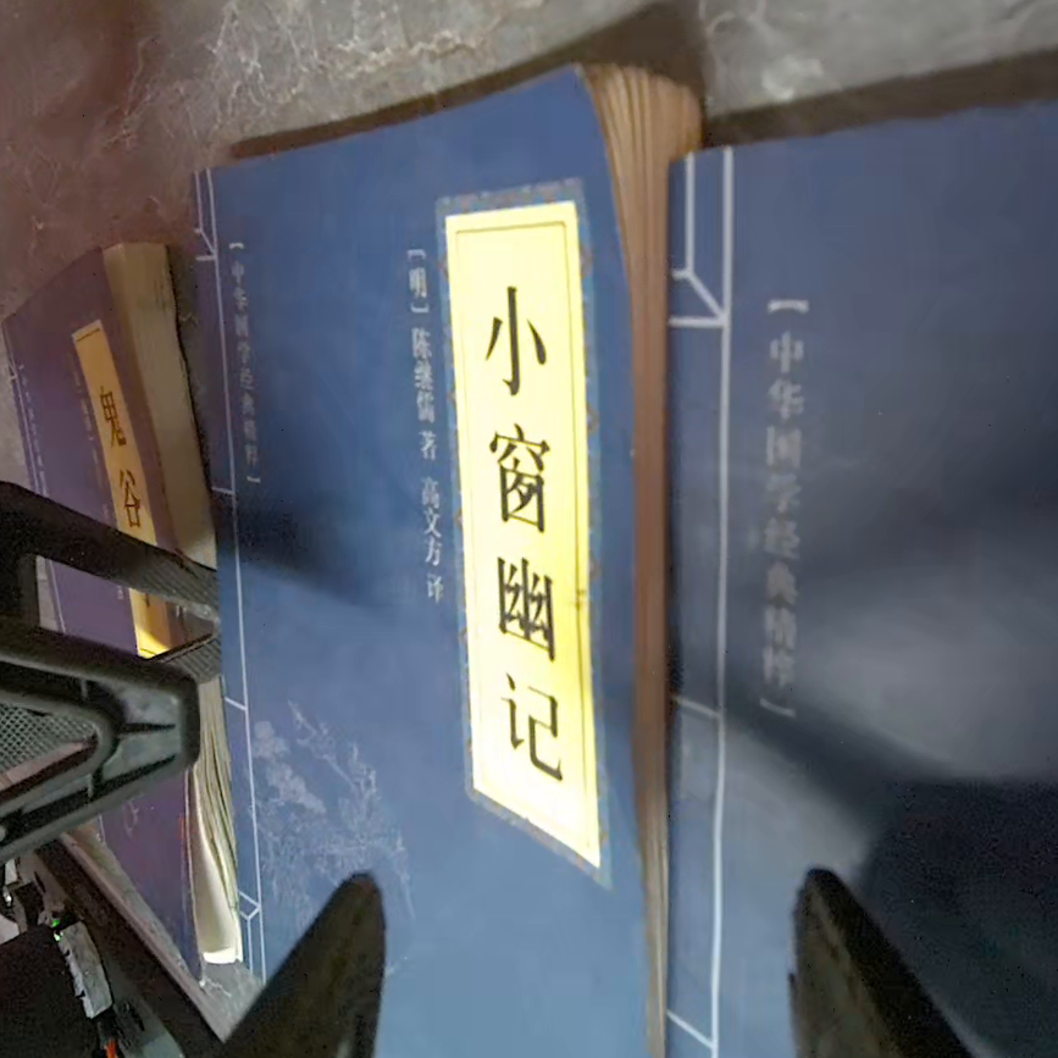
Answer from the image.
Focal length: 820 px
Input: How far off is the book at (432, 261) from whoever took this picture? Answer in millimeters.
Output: 129 mm
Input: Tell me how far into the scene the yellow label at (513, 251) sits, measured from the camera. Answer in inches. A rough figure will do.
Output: 5 in
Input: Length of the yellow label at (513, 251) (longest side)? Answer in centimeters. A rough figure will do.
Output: 9 cm
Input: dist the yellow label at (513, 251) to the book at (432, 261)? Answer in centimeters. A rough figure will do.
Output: 2 cm
